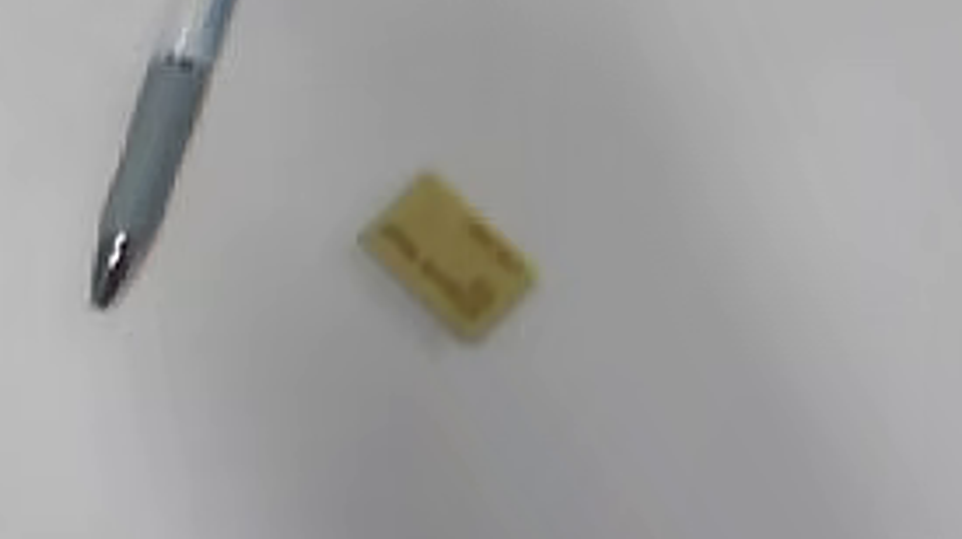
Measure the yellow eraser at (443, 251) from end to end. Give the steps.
True span ≈ 3.2 cm
Edge pixels: (393, 203), (506, 312)
Span in the image = √((506 - 393)² + (312 - 203)²) = 157 px
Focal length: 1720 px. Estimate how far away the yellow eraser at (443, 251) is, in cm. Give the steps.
Distance = focal length · true span / span in the image = 1720 · 3.2 / 157 = 35.1 cm
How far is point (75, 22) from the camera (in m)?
0.354
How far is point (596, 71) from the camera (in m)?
0.363
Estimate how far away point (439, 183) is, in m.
0.351
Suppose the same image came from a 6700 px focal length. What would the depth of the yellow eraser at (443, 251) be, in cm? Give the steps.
Distance = focal length · true span / span in the image = 6700 · 3.2 / 157 = 136.6 cm
